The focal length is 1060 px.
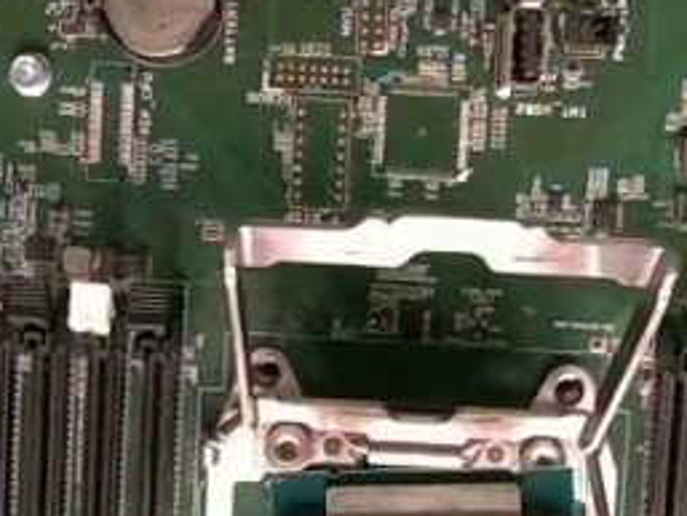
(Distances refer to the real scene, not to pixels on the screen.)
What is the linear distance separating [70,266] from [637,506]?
0.372 feet

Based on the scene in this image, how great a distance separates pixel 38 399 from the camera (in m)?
0.20

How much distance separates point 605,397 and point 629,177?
4.0cm

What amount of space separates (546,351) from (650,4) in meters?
0.07

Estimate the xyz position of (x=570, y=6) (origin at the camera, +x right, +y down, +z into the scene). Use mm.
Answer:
(41, -45, 190)

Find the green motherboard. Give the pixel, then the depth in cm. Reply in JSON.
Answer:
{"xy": [394, 94], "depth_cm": 19.3}

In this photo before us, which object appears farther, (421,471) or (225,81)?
(225,81)

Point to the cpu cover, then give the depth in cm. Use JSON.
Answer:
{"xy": [434, 244], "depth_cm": 19.0}

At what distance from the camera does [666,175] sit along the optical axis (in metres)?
0.19

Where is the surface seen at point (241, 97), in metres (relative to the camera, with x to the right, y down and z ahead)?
(-0.019, -0.029, 0.194)

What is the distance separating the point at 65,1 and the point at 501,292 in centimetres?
9.6

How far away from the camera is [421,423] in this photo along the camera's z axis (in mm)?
188

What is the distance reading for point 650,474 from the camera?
0.636 feet

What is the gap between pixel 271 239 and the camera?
18.9 centimetres

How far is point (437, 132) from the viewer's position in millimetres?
193

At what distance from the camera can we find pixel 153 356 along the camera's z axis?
19.3cm

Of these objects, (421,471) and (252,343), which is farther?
(252,343)

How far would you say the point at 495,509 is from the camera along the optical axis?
15.5 cm
